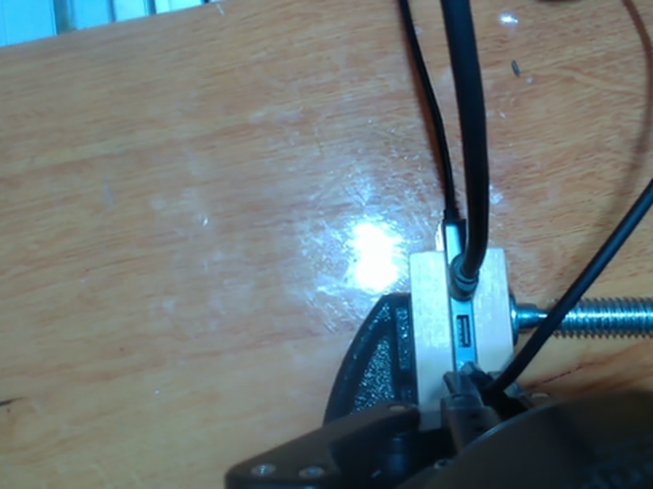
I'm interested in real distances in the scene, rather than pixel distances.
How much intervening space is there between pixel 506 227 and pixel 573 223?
2.9 cm

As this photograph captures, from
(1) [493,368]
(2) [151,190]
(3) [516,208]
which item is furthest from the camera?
(2) [151,190]

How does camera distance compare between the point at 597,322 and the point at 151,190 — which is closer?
the point at 597,322

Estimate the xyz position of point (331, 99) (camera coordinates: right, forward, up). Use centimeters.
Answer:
(0.2, 28.4, 6.7)

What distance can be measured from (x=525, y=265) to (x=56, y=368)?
211 mm

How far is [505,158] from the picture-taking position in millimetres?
271

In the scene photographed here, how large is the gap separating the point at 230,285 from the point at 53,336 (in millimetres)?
81

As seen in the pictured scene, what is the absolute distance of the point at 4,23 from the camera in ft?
1.02

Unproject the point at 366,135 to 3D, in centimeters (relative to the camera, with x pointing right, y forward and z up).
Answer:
(1.8, 28.0, 5.0)

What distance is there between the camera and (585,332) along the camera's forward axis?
0.797 feet

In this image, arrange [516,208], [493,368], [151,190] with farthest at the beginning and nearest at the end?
[151,190] > [516,208] > [493,368]

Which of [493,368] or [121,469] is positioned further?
[121,469]

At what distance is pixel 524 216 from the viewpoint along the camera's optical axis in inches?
10.48

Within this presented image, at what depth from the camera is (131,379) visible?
0.28 m

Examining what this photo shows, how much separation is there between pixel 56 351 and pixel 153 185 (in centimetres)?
8.5

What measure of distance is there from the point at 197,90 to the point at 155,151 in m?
0.04

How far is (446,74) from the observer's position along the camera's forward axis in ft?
0.92

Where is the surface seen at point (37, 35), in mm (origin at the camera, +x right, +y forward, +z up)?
(-138, 309, 100)

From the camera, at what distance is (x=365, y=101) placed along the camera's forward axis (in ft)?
0.93

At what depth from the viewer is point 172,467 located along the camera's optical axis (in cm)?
27.0

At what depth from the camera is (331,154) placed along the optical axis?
28.1 cm

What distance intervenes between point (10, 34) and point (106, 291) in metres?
0.14
